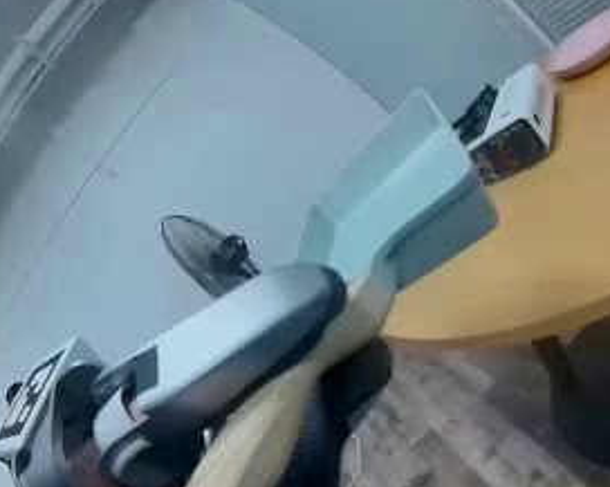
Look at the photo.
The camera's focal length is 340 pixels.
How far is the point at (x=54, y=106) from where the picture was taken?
Seen from the camera, the point at (x=54, y=106) lies at a depth of 197 cm.
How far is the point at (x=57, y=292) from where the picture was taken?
Seen from the camera, the point at (x=57, y=292) lies at a depth of 194 cm.
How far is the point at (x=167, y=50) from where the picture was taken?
Seen from the camera, the point at (x=167, y=50) lies at a depth of 207 cm.
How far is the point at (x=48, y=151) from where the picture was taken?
Seen from the camera, the point at (x=48, y=151) lies at a depth of 196 cm.
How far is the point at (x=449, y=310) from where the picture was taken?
Seen from the camera, the point at (x=449, y=310) lies at a depth of 46 cm.
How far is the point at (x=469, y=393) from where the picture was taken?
Seen from the camera, the point at (x=469, y=393) lies at a depth of 125 cm.
